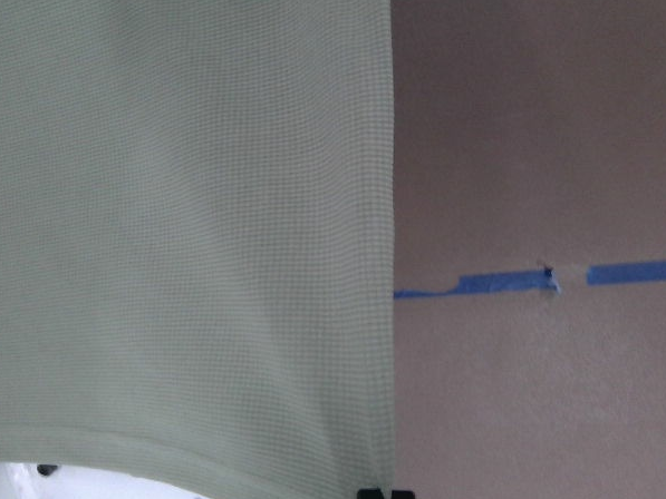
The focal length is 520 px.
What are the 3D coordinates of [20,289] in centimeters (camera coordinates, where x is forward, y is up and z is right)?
(26.5, -2.0, -15.9)

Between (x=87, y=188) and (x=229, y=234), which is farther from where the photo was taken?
(x=87, y=188)

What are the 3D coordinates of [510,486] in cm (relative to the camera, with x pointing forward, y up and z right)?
(28.3, -13.0, 9.8)

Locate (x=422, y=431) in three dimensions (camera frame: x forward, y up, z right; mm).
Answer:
(283, -100, 49)

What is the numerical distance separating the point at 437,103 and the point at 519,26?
4.7 cm

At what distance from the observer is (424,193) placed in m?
0.249

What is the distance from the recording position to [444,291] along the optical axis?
0.855ft

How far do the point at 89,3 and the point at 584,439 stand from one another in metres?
0.331

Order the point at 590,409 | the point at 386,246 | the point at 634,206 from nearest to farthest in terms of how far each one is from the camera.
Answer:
the point at 386,246
the point at 634,206
the point at 590,409

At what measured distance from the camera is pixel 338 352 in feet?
0.593

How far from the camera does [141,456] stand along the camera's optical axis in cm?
23.9

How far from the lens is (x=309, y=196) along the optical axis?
208mm

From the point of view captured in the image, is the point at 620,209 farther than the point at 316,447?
Yes

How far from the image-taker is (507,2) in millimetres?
222

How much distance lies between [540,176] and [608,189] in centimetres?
3.1

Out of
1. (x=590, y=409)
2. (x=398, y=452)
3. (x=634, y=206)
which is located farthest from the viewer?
(x=398, y=452)

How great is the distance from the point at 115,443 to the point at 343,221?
0.519 feet

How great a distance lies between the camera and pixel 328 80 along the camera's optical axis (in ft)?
0.679

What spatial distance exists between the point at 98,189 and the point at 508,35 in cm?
20.4

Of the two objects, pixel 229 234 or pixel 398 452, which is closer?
pixel 229 234

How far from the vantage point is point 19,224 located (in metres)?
0.265

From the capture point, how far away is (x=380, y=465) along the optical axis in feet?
0.526

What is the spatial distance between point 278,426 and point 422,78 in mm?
163
